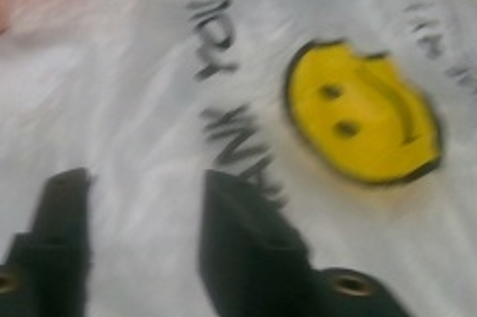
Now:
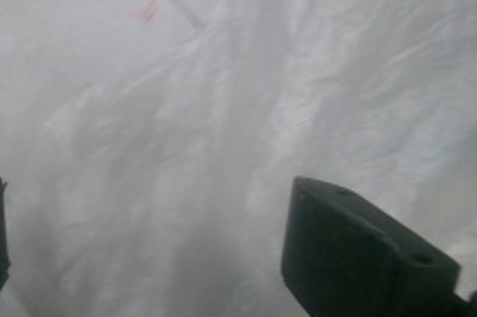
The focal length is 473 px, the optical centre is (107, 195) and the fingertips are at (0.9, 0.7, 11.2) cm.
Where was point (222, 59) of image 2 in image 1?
[80, 88]
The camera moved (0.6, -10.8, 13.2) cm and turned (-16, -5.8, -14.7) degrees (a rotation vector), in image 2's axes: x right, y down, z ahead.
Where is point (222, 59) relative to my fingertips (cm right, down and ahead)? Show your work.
Match in image 1: (80, 88)
Lens distortion: small
Corrected for the turn = (80, 88) rotated by (16, 5.8, 14.7) degrees = (177, -61)
Disparity in y = -61 - 59 = -120 px
Pixels from centre = -61 - 195 = -256 px
Depth = (focal length · move down - pixels from centre · move ahead) / disparity = (473 · (-10.8) - (-256) · 13.2) / (-120) = (-5108.4 - (-3379.2)) / (-120) = -1729.2 / (-120) = 14.4 cm
Right of the camera = (x - centre x) · depth / focal length = (222 - 107) · 14.4 / 473 = 3.5 cm
Down from the camera = (y - centre y) · depth / focal length = (59 - 195) · 14.4 / 473 = -4.1 cm
From the fingertips = (right, down, depth) - fingertips = (3.5, -4.1, 14.4) - (0.9, 0.7, 11.2) = (2.6, -4.8, 3.2) cm
Between the fingers? no
